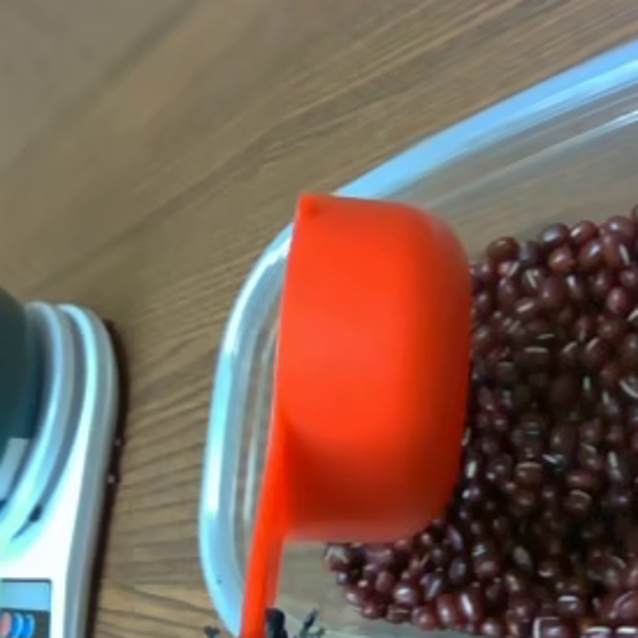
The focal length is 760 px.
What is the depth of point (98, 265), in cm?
48.3
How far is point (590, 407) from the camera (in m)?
0.166
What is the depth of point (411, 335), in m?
0.109
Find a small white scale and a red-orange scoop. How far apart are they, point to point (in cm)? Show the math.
Small white scale: pixel (22, 560), depth: about 39.2 cm
Red-orange scoop: pixel (372, 316), depth: about 11.0 cm
Offset across the image: about 17.2 cm
Depth offset = 39.2 - 11.0 = 28.2 cm
Total distance = sqrt(offset across the image^2 + depth offset^2) = sqrt(17.2^2 + 28.2^2) = 33.0 cm
